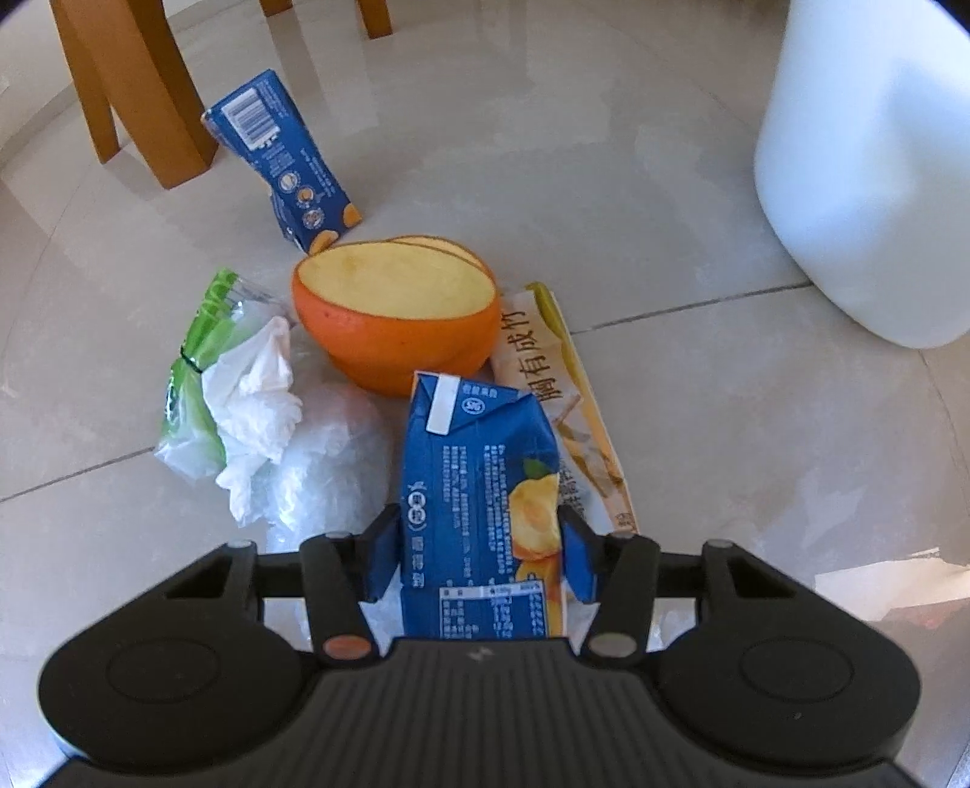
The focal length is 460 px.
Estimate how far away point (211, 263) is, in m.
0.25
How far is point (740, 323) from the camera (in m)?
0.21
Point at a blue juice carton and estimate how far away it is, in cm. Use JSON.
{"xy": [479, 485], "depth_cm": 14.0}
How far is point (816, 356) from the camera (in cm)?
20.0
